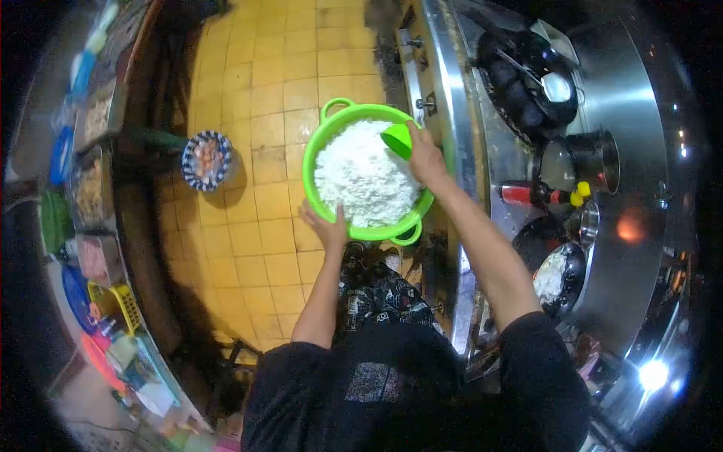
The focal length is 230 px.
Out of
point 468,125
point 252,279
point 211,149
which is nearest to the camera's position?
point 468,125

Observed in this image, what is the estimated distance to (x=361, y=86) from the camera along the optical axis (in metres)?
1.146

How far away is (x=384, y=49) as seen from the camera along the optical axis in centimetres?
107.3

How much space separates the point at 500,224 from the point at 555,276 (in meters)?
0.335

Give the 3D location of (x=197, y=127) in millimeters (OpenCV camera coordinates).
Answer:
(-941, -562, 1042)

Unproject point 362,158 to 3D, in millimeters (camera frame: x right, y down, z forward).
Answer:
(15, -162, 565)

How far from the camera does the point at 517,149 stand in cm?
58.3

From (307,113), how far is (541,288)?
1350 mm

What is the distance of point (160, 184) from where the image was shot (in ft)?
3.582

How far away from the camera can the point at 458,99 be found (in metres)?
0.512

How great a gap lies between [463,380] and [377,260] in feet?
3.099

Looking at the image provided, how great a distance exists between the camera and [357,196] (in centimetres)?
60.1

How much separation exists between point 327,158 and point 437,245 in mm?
488

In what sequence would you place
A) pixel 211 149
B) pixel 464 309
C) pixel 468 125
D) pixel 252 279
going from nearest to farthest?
pixel 468 125
pixel 464 309
pixel 211 149
pixel 252 279

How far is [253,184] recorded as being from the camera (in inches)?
46.47

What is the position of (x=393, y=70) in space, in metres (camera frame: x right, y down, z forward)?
(0.204, -0.863, 1.097)

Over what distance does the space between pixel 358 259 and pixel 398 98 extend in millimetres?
923

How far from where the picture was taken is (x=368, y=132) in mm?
593

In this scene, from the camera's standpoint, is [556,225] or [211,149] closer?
[556,225]

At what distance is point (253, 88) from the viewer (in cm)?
106.8

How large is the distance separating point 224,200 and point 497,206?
1302 millimetres
